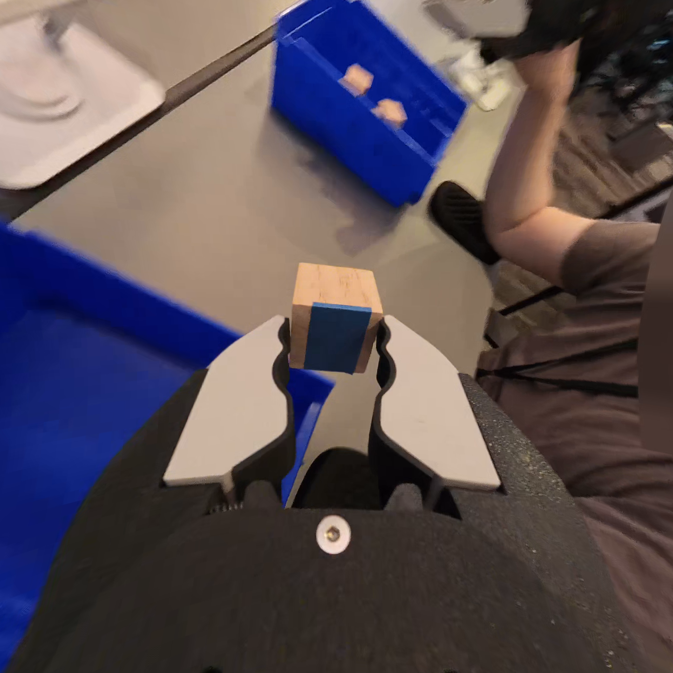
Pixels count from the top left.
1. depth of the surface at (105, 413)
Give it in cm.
about 25.8 cm
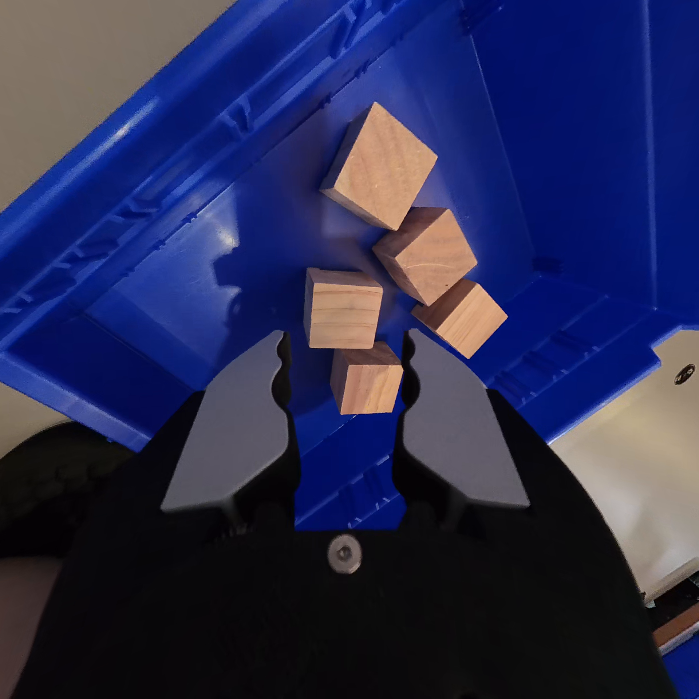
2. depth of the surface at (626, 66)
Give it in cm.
about 11.7 cm
